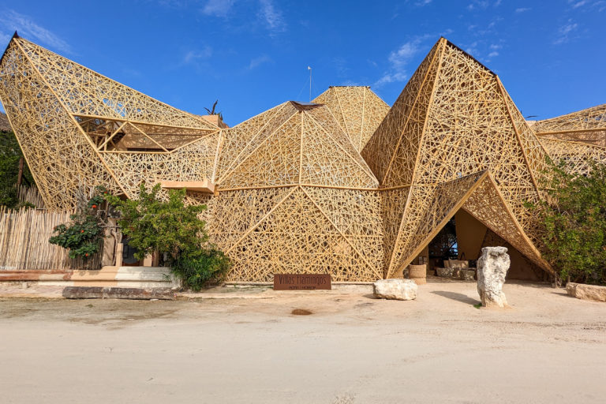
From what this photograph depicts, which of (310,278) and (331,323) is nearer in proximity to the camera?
(331,323)

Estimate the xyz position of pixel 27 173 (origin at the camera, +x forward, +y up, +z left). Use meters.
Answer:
(19.22, 1.67, 15.99)

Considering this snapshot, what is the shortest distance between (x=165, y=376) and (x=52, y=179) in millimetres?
14689

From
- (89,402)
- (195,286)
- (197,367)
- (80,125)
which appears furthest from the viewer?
(80,125)

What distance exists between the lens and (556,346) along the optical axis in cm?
549

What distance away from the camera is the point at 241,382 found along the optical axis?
375 cm

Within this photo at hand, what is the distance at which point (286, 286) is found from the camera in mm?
11938

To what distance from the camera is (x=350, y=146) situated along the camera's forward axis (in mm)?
16656

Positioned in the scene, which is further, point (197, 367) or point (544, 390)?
point (197, 367)

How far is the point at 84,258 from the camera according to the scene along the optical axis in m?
12.8

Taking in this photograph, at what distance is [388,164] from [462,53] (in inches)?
210

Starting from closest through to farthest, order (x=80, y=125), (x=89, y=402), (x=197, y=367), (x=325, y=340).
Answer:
(x=89, y=402), (x=197, y=367), (x=325, y=340), (x=80, y=125)

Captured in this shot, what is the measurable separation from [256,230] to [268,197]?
1552 mm

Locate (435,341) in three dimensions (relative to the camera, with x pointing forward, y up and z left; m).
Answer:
(5.72, -2.40, -2.28)

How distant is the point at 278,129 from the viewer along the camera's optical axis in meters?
16.0

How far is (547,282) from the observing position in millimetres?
13875

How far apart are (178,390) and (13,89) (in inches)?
694

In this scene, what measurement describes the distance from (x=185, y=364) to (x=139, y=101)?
49.3 feet

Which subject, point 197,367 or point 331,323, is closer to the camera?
point 197,367

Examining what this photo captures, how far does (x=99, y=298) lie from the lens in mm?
10586

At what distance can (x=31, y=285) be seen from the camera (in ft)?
39.4

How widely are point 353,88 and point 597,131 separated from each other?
14.0m

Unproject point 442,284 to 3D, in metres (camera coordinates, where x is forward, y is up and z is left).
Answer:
(13.40, -3.33, -5.63)
